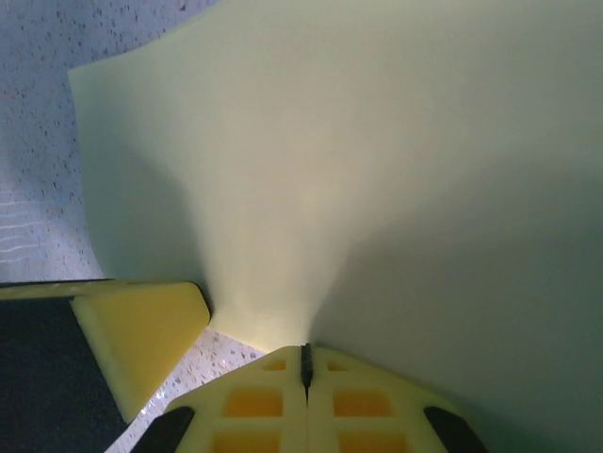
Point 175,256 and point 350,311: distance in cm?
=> 7.6
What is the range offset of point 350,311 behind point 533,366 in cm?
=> 2.5
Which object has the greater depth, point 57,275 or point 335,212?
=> point 57,275
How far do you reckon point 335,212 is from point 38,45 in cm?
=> 20.2
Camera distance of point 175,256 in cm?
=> 13.3
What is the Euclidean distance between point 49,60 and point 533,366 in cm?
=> 23.2
